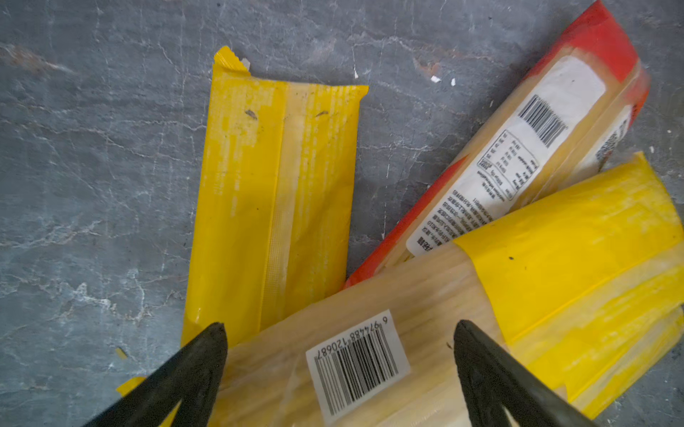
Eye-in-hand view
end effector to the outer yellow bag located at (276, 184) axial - 5.2 centimetres
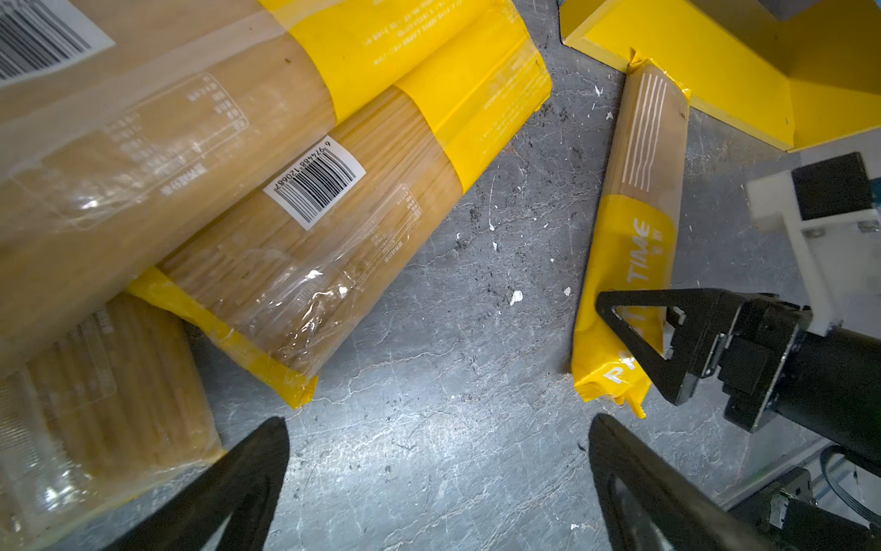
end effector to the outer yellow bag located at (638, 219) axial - 17.1 centimetres
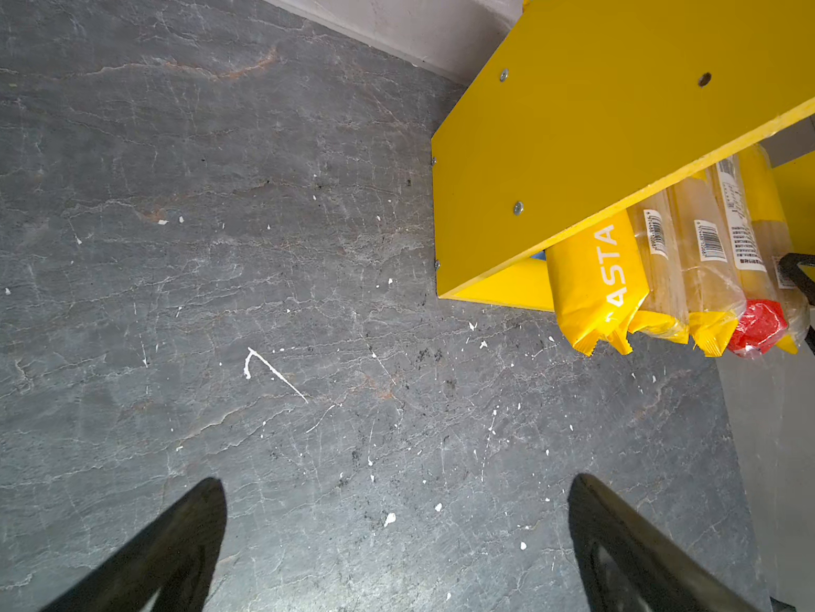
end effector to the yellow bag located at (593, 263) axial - 17.4 centimetres
